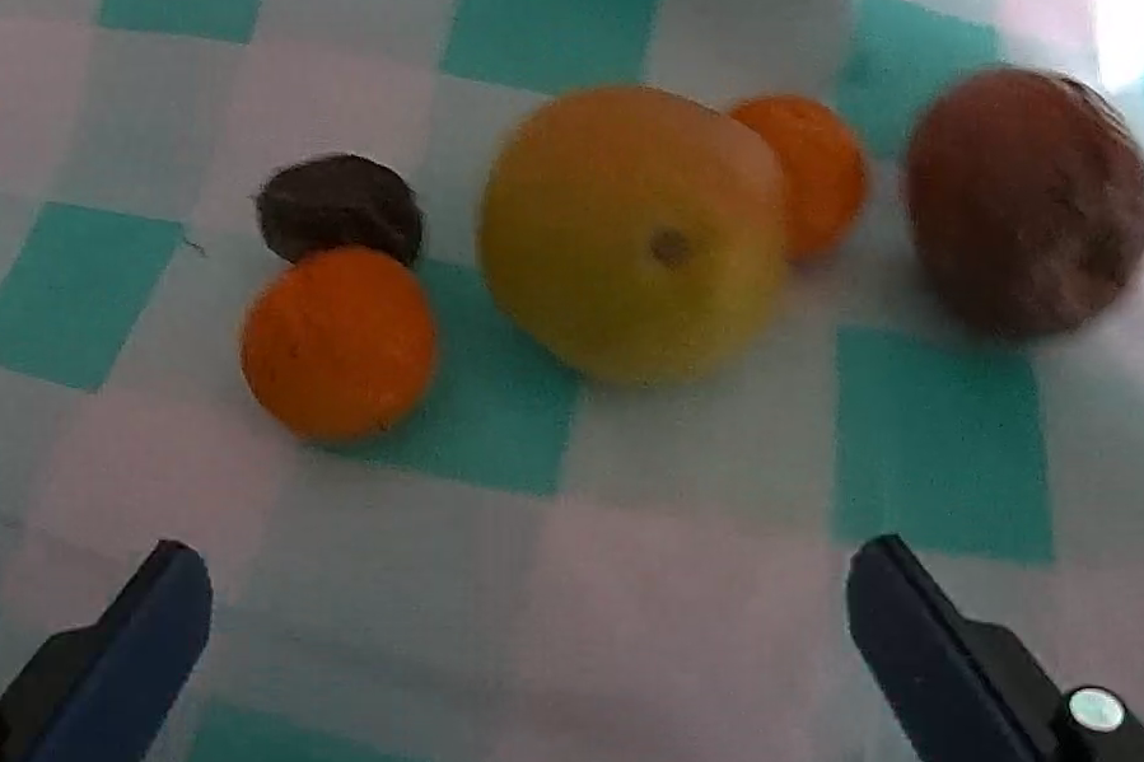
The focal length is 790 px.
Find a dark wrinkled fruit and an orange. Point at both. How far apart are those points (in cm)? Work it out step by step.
Dark wrinkled fruit: pixel (326, 201), depth ~ 15.4 cm
Orange: pixel (340, 339), depth ~ 13.5 cm
Offset in the image plane ~ 2.9 cm
Depth offset = 15.4 - 13.5 = 1.9 cm
Distance = sqrt(offset in the image plane**2 + depth offset**2) = sqrt(2.9**2 + 1.9**2) = 3.5 cm
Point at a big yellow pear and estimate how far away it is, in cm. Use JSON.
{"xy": [630, 219], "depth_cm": 12.2}
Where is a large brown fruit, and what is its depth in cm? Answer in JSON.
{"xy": [1026, 178], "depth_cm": 13.4}
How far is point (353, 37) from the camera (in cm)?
19.7
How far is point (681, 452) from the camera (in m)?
0.15
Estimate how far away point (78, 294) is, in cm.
17.2
